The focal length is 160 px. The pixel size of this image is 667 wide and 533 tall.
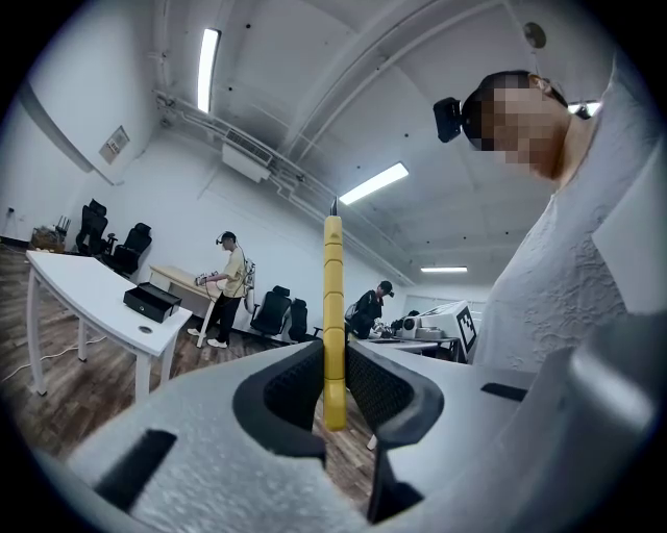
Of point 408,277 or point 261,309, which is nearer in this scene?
point 261,309

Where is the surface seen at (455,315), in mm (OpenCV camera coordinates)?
(153, 65, 164)

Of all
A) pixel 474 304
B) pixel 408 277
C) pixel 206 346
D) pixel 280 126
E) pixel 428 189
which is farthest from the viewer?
pixel 408 277

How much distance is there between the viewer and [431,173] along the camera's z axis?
2.224 m

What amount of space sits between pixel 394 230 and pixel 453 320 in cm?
456.3

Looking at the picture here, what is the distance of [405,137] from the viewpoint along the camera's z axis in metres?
1.835

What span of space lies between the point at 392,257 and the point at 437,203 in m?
2.337

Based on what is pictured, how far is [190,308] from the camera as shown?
7.087ft

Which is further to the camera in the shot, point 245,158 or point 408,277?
point 408,277

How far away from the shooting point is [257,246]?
9.499ft

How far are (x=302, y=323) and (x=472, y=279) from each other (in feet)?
15.642

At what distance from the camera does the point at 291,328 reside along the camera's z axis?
2.854 m

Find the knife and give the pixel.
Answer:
(332, 312)

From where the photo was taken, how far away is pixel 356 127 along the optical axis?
1909 mm

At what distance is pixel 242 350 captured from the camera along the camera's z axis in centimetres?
207.6

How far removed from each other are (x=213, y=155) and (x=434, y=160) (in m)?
4.019

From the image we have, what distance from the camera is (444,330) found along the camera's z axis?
0.561ft

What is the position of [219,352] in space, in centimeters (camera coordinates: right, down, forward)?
(-156.5, 120.9, 170.7)
